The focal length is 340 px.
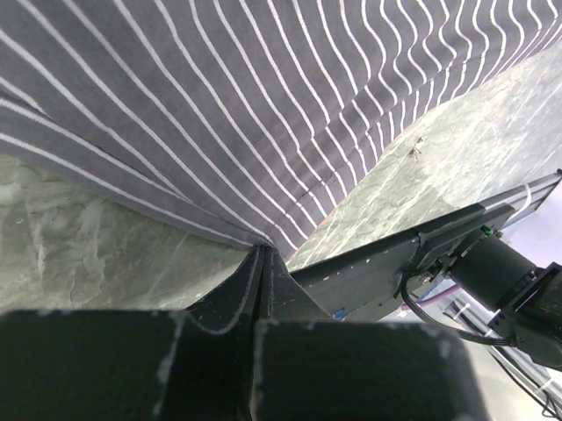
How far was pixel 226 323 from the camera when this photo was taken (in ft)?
0.23

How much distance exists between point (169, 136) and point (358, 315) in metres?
0.26

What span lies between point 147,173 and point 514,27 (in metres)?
0.17

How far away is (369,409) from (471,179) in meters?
0.29

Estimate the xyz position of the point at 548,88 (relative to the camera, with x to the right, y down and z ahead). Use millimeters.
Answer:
(195, -90, 247)

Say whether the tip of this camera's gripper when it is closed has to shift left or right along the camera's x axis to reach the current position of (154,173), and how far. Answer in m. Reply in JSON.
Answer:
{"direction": "left", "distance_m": 0.030}

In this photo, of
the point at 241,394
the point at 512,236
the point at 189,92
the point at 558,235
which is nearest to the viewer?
the point at 241,394

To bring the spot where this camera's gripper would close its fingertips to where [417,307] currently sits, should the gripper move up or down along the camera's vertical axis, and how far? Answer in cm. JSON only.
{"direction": "down", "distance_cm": 7.4}

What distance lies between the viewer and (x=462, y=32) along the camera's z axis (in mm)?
138

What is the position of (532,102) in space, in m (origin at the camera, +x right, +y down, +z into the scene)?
(0.183, -0.080, 0.246)

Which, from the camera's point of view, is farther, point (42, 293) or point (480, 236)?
point (480, 236)

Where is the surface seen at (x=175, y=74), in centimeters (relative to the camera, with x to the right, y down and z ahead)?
(-2.6, -3.5, 8.6)

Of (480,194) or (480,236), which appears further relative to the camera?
(480,236)

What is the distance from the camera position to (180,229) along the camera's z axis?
119 mm

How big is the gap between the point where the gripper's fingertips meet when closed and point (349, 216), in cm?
6.0

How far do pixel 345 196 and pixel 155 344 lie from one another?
0.13 meters

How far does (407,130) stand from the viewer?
0.17m

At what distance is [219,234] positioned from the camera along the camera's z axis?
128 millimetres

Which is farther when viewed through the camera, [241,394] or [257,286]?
[257,286]

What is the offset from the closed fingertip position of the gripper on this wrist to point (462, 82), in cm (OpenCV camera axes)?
(9.0, -7.8, 0.8)

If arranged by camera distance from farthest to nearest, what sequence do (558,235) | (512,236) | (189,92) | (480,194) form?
(512,236), (558,235), (480,194), (189,92)

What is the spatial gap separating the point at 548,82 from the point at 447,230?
0.443 ft

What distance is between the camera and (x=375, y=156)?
0.15m

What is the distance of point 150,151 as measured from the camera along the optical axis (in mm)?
94

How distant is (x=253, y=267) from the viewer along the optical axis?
11.2cm

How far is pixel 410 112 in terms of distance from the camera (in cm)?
15.1
